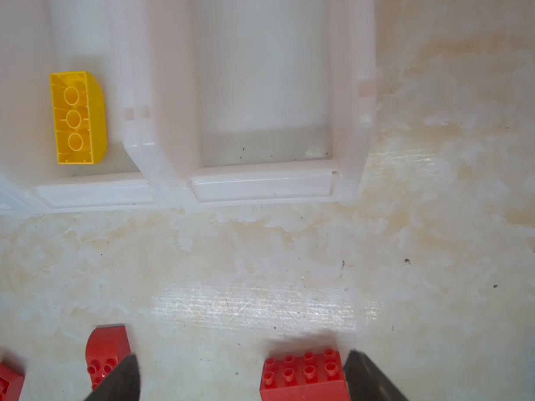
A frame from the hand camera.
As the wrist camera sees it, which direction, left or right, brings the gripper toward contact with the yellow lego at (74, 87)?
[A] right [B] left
[B] left
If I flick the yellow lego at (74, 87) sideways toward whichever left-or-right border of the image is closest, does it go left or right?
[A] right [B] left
[B] left
